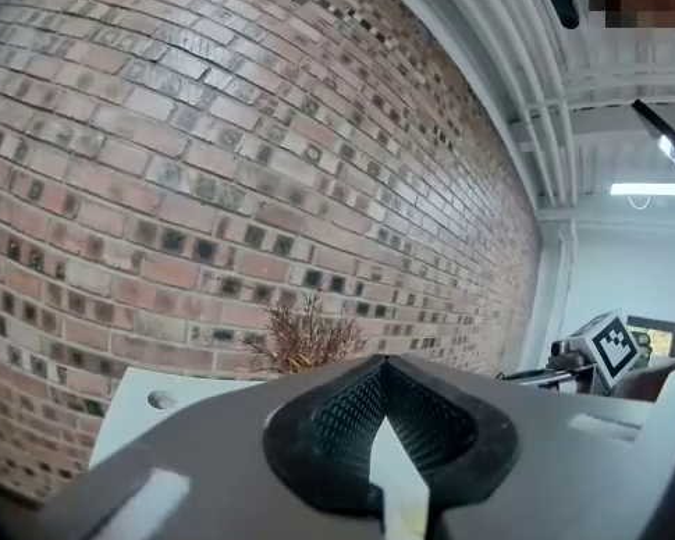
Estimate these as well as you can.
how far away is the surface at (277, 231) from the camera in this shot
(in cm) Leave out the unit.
49.3

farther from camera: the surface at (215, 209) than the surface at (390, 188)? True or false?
false

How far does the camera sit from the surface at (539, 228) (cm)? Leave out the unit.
207.7

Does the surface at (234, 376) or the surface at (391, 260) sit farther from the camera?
surface at (391, 260)

